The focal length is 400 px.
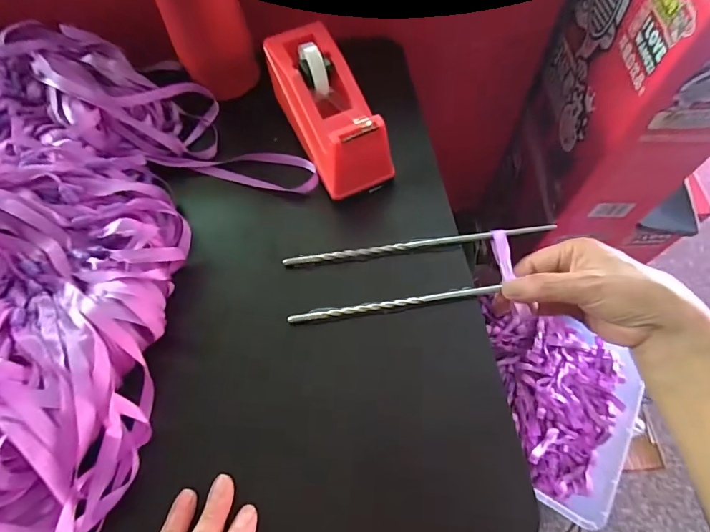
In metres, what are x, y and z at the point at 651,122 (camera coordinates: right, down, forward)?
(0.271, -0.131, 0.369)

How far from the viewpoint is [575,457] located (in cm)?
60.6

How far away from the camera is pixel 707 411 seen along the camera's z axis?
264mm

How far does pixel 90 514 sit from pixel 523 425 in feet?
1.771

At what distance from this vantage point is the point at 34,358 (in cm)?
25.9

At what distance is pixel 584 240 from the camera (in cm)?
30.7

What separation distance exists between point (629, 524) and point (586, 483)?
1.514 feet

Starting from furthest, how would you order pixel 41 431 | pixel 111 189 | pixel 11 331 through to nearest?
pixel 111 189, pixel 11 331, pixel 41 431

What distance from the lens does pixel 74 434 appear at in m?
0.243

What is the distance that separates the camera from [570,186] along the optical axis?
48.2cm

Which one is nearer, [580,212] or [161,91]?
[161,91]

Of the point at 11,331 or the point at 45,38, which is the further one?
the point at 45,38

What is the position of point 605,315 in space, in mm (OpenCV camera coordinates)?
(176, 35, 284)

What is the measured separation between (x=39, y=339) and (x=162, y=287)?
0.081m

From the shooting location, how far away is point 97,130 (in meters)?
0.352

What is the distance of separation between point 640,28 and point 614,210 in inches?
8.10

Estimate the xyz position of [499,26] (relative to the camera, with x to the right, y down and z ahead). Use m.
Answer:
(0.179, -0.298, 0.502)

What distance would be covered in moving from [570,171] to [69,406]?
0.526 m

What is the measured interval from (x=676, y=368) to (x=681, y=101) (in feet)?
0.760

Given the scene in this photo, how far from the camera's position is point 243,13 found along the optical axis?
399mm

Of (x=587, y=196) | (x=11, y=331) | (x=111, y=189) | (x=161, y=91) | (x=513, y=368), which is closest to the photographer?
(x=11, y=331)

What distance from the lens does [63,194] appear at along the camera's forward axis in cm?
30.9
